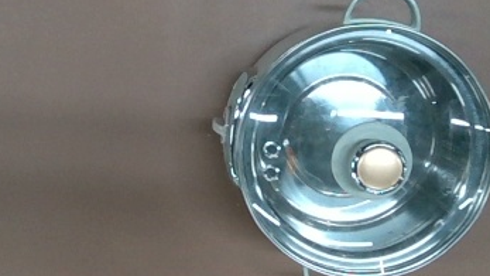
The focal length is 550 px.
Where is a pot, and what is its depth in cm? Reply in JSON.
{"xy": [355, 132], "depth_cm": 48.1}
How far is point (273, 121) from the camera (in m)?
0.553
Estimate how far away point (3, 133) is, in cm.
64.8
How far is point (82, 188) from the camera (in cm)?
65.3
